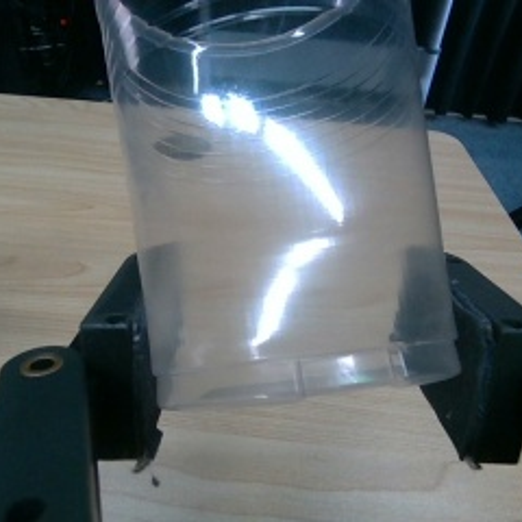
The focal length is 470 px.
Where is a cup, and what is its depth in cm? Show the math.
Pixel: (268, 88)
Endpoints: (133, 209), (430, 169)
Span in the image = √((430 - 133)² + (209 - 169)²) = 300 px
Real span ≈ 4.9 cm
Distance = focal length × real span / span in the image = 470 × 4.9 / 300 = 7.7 cm
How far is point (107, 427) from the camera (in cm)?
7.4
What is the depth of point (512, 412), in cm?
7.3
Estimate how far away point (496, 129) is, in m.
2.025
